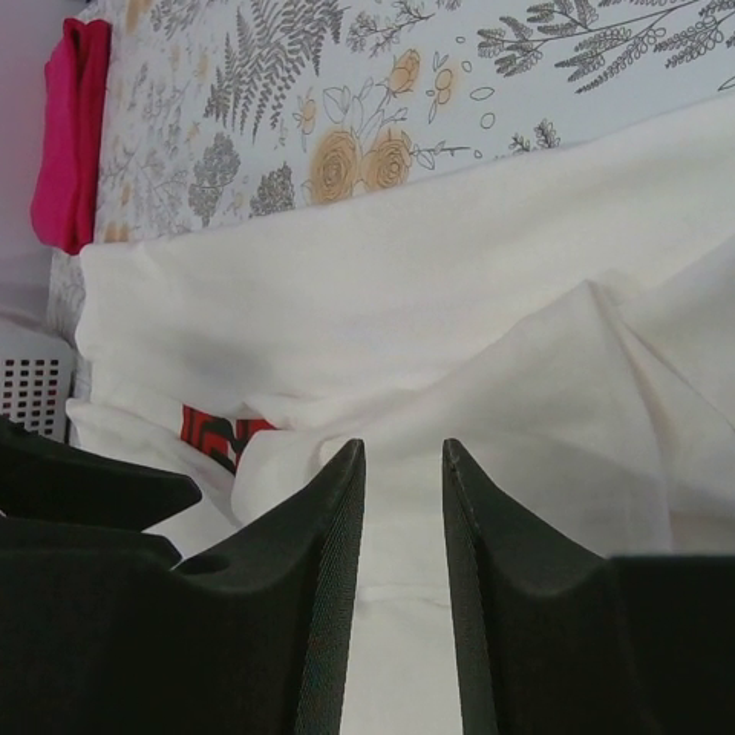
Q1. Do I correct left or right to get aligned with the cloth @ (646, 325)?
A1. Right.

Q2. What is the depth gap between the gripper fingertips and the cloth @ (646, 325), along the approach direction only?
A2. 3.1 cm.

